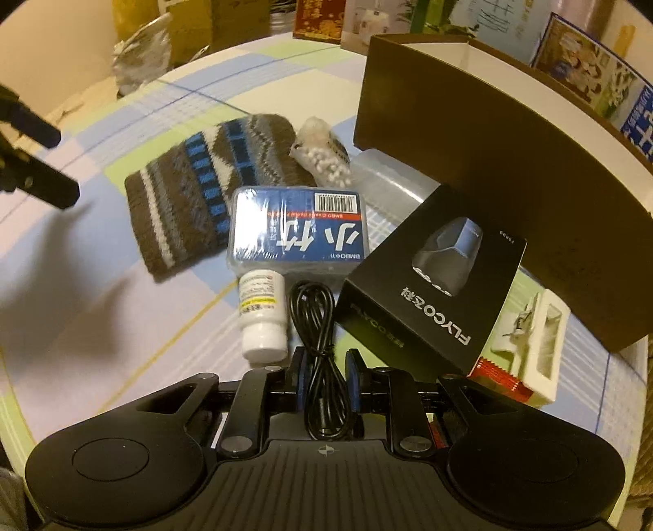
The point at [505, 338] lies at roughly 7.3 inches from the camera.
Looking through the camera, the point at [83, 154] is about 10.1 inches away.
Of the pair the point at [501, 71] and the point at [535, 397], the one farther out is the point at [501, 71].
